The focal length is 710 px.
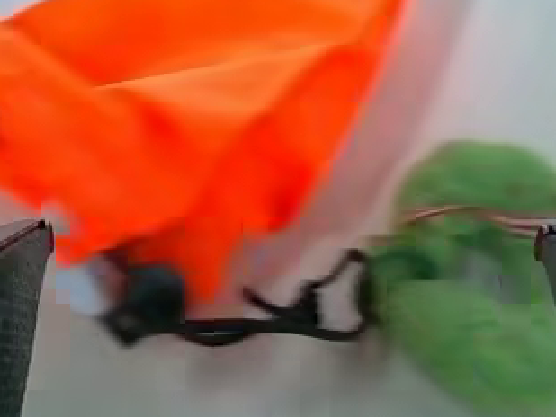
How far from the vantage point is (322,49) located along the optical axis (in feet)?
0.646

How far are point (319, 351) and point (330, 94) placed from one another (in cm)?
7.1

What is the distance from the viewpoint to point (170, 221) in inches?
6.32

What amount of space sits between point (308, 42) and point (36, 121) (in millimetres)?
91

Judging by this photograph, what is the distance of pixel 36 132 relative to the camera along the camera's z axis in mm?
155

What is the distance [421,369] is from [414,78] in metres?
0.112

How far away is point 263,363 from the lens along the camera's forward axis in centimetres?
17.5

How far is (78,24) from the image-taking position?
217mm

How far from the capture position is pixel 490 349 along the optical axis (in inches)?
6.70

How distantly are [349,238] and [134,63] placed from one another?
0.087 meters

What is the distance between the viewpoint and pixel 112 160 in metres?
0.157

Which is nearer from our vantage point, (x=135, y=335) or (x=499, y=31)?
(x=135, y=335)

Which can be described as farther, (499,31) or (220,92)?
(499,31)

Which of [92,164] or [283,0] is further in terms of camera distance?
[283,0]

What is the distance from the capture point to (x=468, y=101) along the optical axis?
23.6 centimetres

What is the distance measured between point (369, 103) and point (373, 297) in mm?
81

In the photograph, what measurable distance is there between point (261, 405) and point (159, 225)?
0.049m

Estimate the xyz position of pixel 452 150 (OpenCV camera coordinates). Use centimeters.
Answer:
(4.8, -1.6, 19.8)

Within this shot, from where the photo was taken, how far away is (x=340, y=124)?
7.93 inches

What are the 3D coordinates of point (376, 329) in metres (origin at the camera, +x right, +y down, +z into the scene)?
(0.025, 0.030, 0.180)

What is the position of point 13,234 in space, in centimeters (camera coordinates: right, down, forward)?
(-3.4, 0.3, 9.0)
